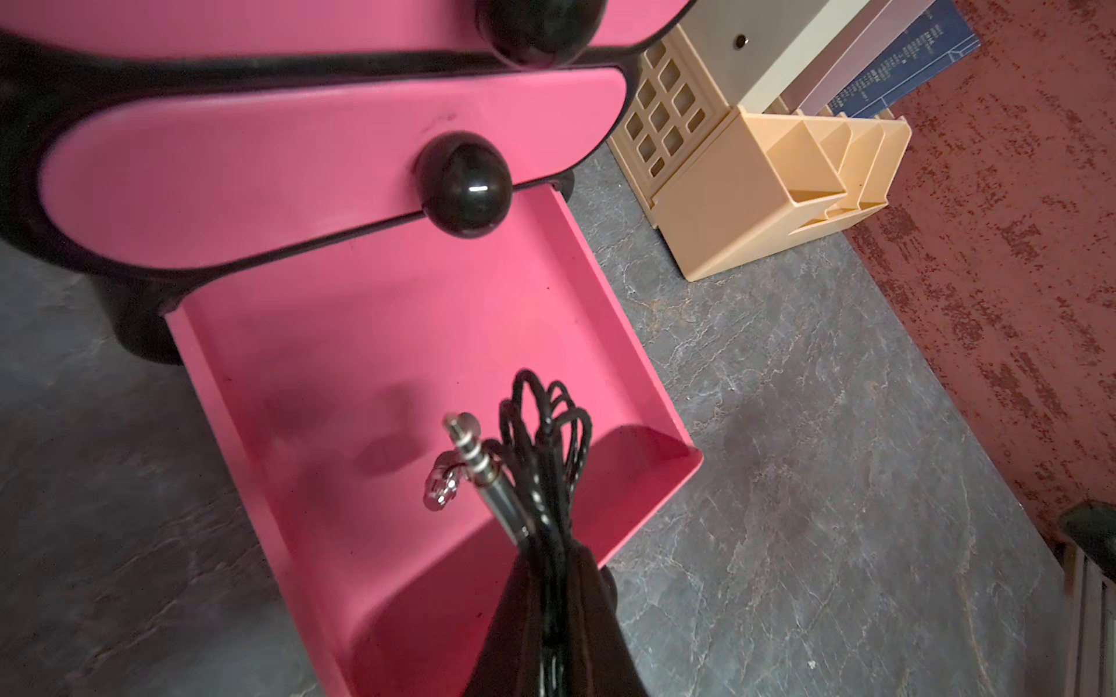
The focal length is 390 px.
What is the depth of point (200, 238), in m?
0.099
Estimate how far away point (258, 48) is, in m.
0.073
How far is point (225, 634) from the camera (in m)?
0.134
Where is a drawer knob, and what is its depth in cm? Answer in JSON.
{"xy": [462, 178], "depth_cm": 11.7}
